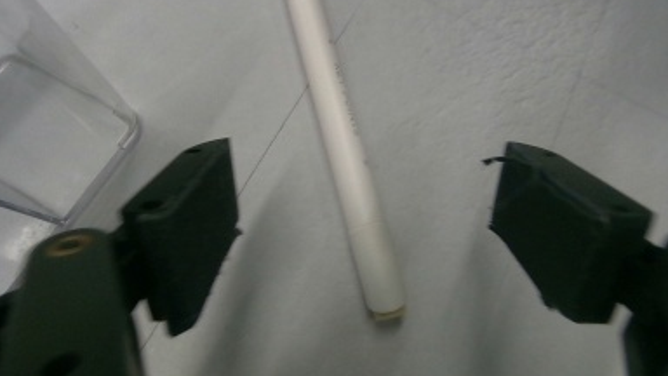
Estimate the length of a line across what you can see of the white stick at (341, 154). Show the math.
Real size ≈ 1.2 cm
Edges: (328, 158), (363, 148)
Size in pixels = √((363 − 328)² + (158 − 148)²) = 36 px
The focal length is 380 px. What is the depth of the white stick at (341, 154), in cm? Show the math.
Distance from the camera = focal length × real size / size in pixels = 380 × 1.2 / 36 = 12.7 cm
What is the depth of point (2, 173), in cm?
12.3
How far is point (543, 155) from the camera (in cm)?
9.0
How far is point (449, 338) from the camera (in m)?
0.120
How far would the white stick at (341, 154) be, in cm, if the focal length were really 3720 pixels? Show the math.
Distance from the camera = focal length × real size / size in pixels = 3720 × 1.2 / 36 = 124.0 cm
